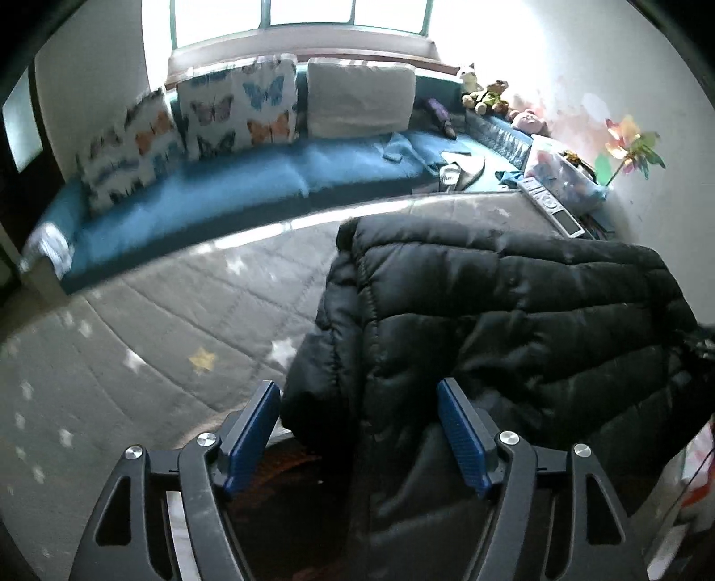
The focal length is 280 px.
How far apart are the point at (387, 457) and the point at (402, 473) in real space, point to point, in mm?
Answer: I'd say 10 mm.
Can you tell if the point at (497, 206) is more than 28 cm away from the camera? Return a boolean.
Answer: true
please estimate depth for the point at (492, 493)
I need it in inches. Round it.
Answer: The point at (492, 493) sits about 2 in away.
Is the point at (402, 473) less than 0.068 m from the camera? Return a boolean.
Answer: false
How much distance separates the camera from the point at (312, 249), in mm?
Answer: 327 mm or so.
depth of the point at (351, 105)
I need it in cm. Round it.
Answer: Looks like 120 cm.
